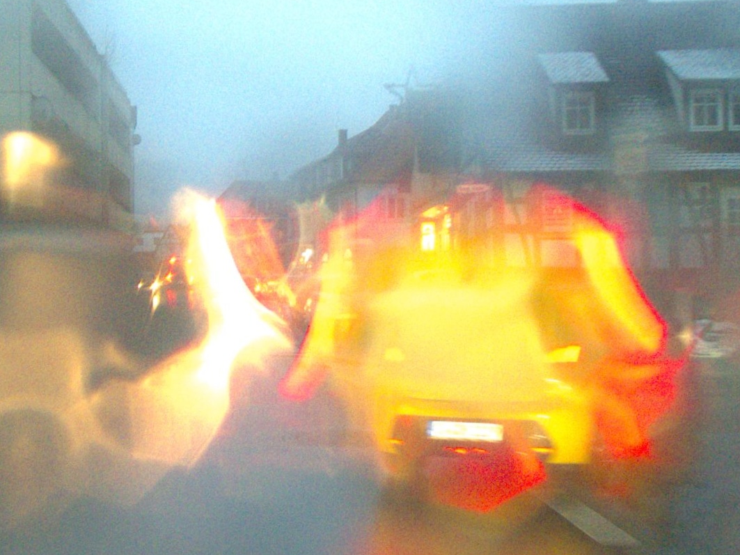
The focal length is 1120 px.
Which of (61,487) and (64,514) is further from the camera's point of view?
(61,487)

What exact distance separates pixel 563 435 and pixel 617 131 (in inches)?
511

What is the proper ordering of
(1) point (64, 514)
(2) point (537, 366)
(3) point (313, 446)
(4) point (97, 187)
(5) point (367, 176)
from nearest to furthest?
(1) point (64, 514)
(2) point (537, 366)
(3) point (313, 446)
(4) point (97, 187)
(5) point (367, 176)

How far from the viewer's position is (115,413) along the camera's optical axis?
12.3 m

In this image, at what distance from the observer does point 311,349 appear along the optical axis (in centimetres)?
2685

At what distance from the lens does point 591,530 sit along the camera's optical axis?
713cm

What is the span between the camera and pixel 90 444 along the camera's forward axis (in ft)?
32.7

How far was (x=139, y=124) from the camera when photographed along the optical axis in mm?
63008

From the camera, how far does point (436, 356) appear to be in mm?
7719

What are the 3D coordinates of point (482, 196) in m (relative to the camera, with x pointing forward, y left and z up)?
(25.06, -2.47, 1.71)

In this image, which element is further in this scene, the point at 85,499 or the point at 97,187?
the point at 97,187

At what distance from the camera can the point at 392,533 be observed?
7.77 meters

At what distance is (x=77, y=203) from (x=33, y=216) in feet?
26.2

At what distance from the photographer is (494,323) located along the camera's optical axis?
7748 millimetres

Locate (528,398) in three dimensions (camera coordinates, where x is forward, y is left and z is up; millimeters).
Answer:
(7585, -1049, -766)

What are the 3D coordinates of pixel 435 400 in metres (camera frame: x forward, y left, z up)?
(7.76, -0.44, -0.80)

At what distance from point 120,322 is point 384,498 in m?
38.4

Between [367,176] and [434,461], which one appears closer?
[434,461]

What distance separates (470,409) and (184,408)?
6.26 metres

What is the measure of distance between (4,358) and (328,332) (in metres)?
9.52

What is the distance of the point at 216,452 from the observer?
933 centimetres

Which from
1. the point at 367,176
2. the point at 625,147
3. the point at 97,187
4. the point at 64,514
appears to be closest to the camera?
the point at 64,514

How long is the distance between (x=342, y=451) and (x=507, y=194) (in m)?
22.0
